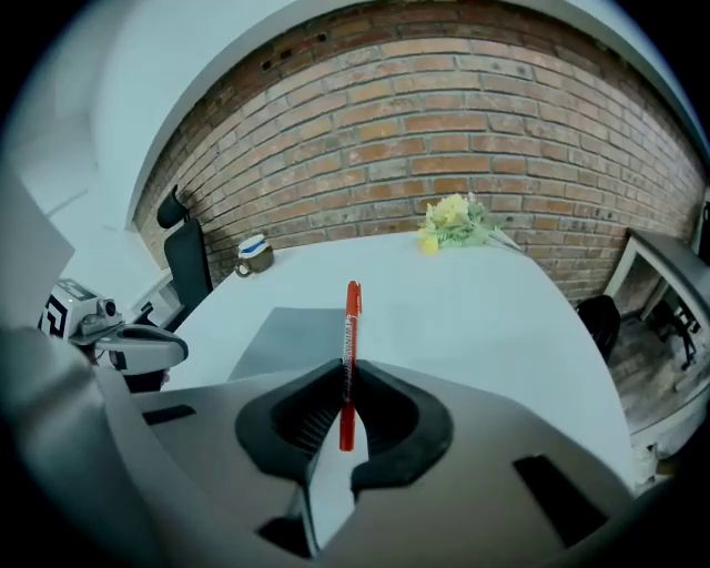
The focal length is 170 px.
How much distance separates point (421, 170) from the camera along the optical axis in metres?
0.406

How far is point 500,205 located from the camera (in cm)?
39.0

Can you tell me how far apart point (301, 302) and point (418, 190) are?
1.459ft

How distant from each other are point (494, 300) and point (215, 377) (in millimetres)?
423

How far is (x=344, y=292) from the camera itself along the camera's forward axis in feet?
0.944

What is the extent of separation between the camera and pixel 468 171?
368 mm

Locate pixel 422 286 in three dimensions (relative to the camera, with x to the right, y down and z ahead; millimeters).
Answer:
(110, 12, 252)

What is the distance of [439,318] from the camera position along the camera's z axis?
0.197 m

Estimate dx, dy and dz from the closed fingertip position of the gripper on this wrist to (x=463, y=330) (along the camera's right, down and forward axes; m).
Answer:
(0.140, 0.008, 0.069)

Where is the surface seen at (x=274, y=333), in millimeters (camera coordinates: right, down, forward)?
(-118, 82, 234)

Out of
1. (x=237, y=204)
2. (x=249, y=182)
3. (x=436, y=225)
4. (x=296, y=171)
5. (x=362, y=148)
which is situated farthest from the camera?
(x=237, y=204)

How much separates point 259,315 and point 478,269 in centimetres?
40.4

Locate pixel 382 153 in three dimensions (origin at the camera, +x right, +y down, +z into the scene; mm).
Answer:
(84, -355, 405)

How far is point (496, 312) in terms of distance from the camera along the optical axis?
0.177 m

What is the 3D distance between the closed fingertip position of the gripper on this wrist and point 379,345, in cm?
9.7

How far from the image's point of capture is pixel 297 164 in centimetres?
47.3

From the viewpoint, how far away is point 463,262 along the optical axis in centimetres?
27.2

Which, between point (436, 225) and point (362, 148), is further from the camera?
point (362, 148)

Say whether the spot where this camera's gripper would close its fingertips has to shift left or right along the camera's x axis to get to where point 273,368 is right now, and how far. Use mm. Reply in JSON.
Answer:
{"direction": "left", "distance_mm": 92}

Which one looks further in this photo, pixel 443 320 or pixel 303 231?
pixel 303 231

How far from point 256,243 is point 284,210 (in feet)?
0.815

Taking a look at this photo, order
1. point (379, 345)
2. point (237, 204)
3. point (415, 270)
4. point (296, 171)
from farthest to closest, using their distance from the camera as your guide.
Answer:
1. point (237, 204)
2. point (296, 171)
3. point (415, 270)
4. point (379, 345)

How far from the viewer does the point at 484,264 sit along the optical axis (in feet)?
0.828

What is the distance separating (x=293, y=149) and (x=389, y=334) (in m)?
0.593

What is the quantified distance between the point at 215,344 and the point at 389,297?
325mm

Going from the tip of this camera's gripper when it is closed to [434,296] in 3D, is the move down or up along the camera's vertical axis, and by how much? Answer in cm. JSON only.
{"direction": "up", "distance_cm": 2.8}

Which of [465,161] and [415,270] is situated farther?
[465,161]
